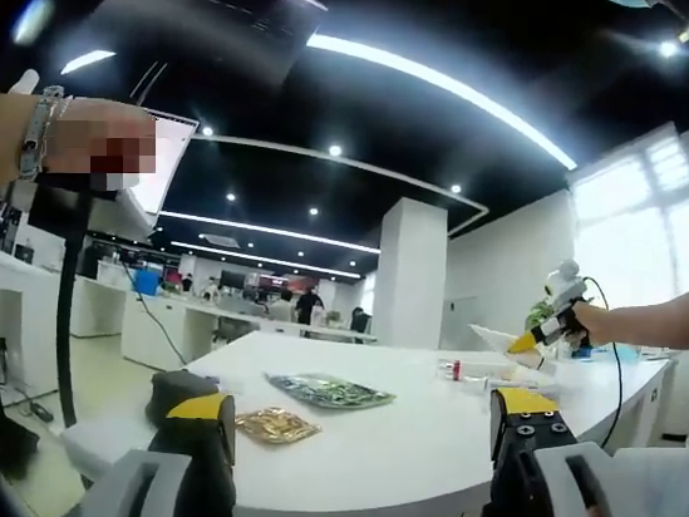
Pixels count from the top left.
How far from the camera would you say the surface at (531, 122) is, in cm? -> 162.6 centimetres, roughly.
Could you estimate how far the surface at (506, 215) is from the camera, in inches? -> The camera is 124.1 inches from the surface at (506, 215).
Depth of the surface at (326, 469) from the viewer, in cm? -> 11.7 centimetres or so.
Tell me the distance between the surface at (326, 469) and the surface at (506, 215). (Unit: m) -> Straight line: 3.844 metres.
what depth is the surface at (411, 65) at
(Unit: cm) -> 141.9 centimetres.
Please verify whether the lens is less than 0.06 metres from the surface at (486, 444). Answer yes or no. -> no
